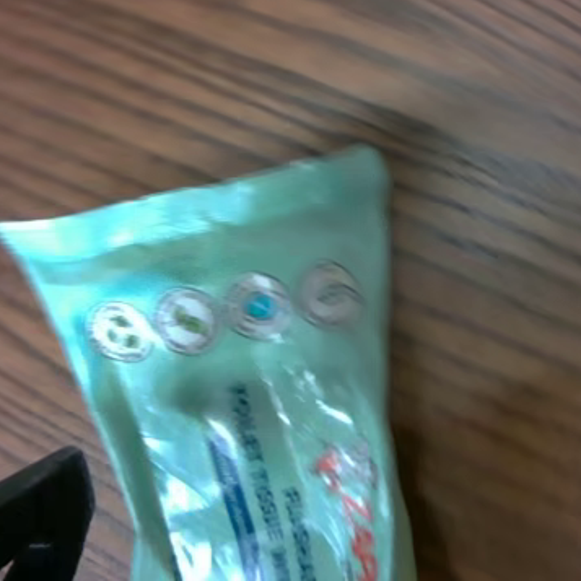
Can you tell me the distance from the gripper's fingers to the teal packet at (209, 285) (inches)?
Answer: ~1.9in
